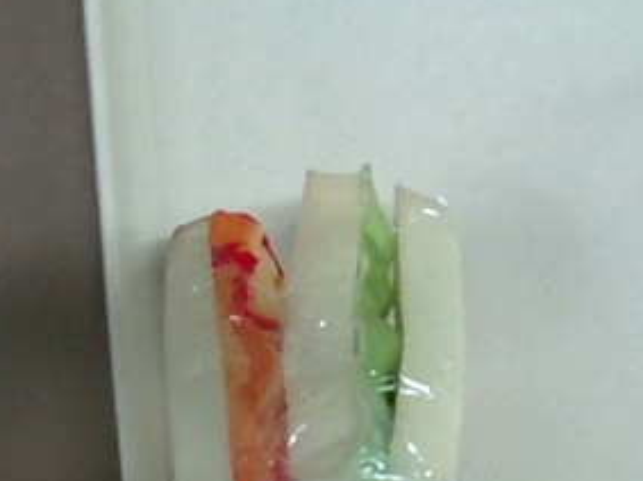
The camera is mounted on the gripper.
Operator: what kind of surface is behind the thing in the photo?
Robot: a plain white surface
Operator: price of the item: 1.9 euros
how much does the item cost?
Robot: it costs 1.9 euros.
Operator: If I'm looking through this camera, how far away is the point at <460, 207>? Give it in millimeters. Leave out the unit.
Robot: 216
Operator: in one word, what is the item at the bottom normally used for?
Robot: eating
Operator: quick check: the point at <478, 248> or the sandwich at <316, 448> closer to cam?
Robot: sandwich at <316, 448>
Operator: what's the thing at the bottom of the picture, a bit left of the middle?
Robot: a wrapped sandwich
